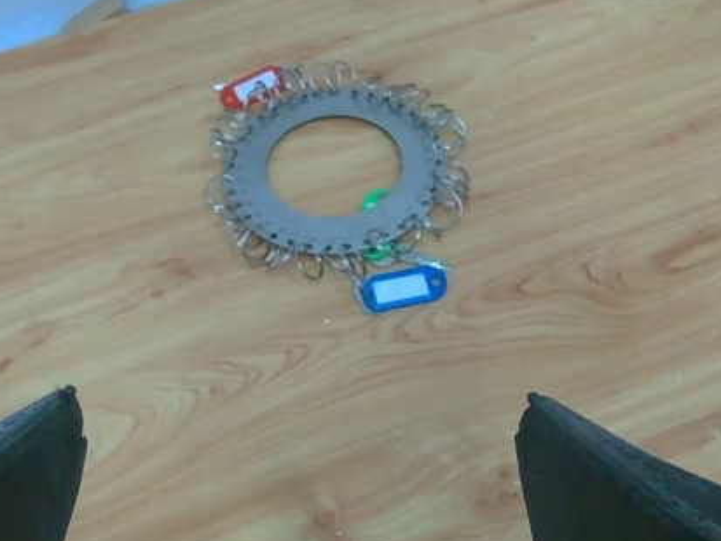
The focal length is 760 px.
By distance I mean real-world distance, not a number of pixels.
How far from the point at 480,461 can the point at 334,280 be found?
0.134 meters

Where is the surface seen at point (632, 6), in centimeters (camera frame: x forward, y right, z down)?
(56.0, 19.1, -18.6)

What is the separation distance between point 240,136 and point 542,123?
7.74 inches

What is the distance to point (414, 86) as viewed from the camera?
524 mm

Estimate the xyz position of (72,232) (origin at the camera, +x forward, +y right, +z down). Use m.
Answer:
(0.468, -0.183, -0.024)

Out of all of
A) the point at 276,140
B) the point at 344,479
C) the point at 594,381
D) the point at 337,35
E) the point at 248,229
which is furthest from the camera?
the point at 337,35

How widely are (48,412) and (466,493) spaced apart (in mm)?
284

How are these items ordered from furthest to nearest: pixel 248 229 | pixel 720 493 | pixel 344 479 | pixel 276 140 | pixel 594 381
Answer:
1. pixel 276 140
2. pixel 248 229
3. pixel 594 381
4. pixel 344 479
5. pixel 720 493

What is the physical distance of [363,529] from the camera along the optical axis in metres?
0.366

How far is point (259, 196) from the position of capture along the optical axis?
1.545 ft

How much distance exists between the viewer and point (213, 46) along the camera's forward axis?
0.555 metres

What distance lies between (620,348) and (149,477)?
26.1 cm

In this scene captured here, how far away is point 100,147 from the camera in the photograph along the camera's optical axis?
505 millimetres

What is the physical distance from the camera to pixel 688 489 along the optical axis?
0.101m

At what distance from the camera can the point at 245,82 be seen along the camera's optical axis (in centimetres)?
53.0

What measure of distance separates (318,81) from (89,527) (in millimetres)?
327

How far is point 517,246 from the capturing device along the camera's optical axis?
453 millimetres

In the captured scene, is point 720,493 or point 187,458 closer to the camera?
point 720,493

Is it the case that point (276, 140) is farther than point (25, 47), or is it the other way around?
point (25, 47)

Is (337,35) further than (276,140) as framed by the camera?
Yes

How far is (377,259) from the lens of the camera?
44.9cm

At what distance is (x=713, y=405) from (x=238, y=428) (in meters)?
0.247

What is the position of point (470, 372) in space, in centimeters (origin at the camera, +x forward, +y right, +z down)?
(41.0, 5.8, 5.6)
